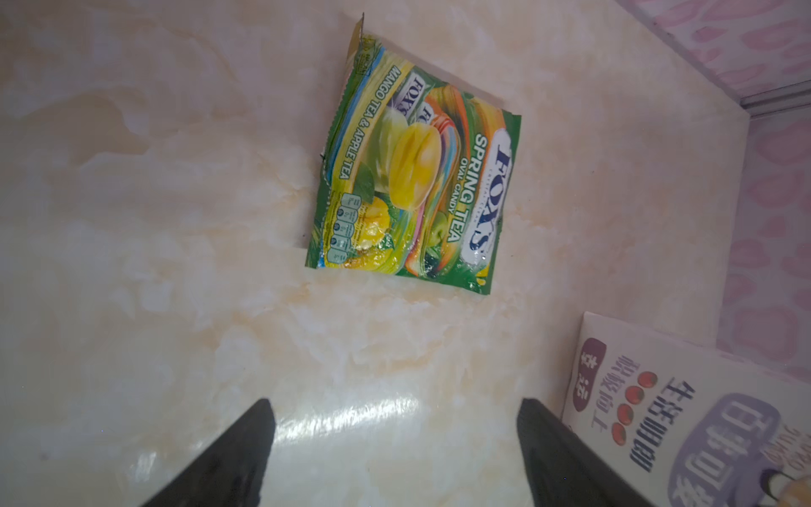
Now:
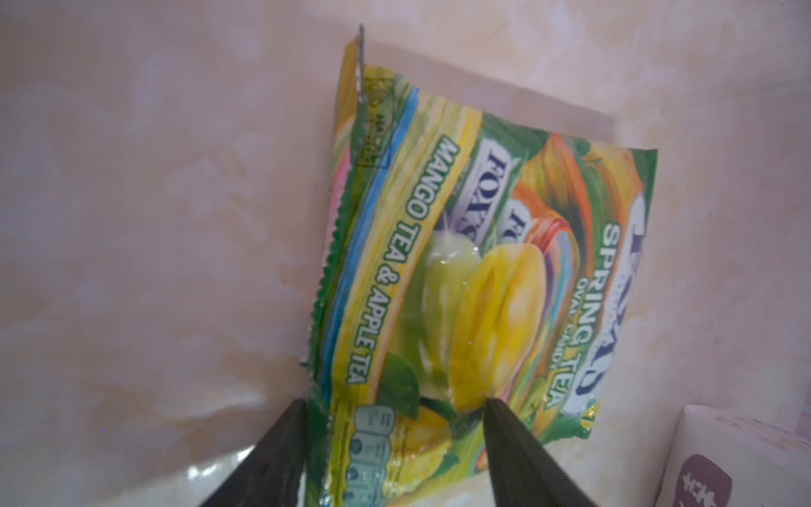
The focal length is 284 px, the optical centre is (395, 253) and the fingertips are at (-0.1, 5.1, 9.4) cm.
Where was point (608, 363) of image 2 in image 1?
[489, 229]
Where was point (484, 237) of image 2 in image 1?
[410, 115]
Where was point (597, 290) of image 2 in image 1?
[474, 171]
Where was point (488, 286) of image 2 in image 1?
[411, 141]
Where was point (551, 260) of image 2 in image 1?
[444, 139]
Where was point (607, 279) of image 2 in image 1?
[480, 167]
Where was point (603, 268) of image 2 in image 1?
[477, 158]
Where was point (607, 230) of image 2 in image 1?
[478, 137]
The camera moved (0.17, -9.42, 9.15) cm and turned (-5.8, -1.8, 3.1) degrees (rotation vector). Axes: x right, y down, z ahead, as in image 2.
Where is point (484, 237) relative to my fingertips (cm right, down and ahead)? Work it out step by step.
Same point in image 1: (410, 115)
Lens distortion: small, but non-square pixels can throw off triangulation
Depth by eye ≈ 7.6 cm
Right of the camera = (x - centre x) * depth / focal length = (484 - 395) * 7.6 / 284 = 2.4 cm
Down from the camera = (y - centre y) * depth / focal length = (237 - 253) * 7.6 / 284 = -0.4 cm
Offset = (right, down, depth) - fingertips = (2.4, -0.4, 7.6) - (-0.1, 5.1, 9.4) = (2.5, -5.5, -1.8) cm
Is that point where the fingertips would close? no
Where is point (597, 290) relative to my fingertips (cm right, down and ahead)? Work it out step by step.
Same point in image 1: (474, 171)
Lens distortion: small, but non-square pixels can throw off triangulation
Depth by eye ≈ 10.0 cm
Right of the camera = (x - centre x) * depth / focal length = (597 - 395) * 10.0 / 284 = 7.1 cm
Down from the camera = (y - centre y) * depth / focal length = (290 - 253) * 10.0 / 284 = 1.3 cm
Offset = (right, down, depth) - fingertips = (7.1, 1.3, 10.0) - (-0.1, 5.1, 9.4) = (7.2, -3.8, 0.6) cm
Is that point where the fingertips would close? no
